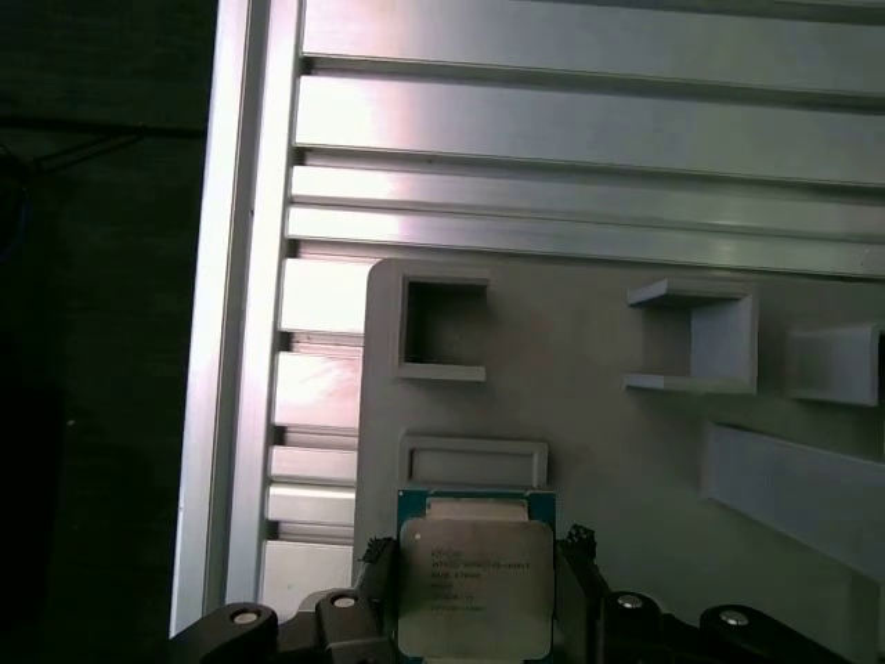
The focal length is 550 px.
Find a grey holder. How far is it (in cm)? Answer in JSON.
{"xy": [708, 317], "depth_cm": 21.2}
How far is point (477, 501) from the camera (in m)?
0.161
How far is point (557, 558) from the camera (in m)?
0.149
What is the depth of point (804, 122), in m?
0.235
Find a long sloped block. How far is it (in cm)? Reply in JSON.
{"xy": [819, 497], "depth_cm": 15.8}
